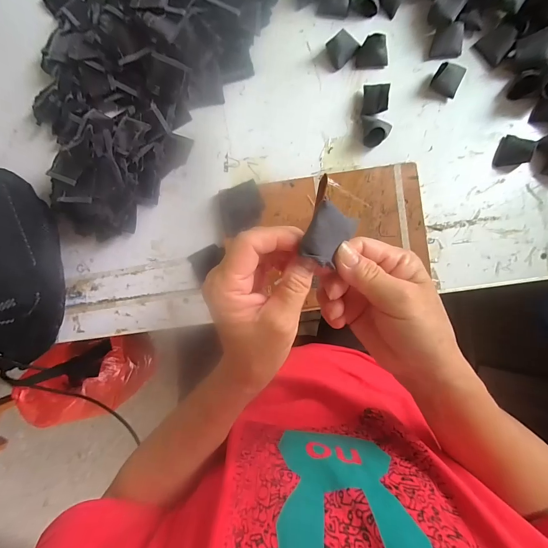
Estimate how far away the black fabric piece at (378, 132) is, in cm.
38.7
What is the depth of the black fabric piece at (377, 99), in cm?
39.5
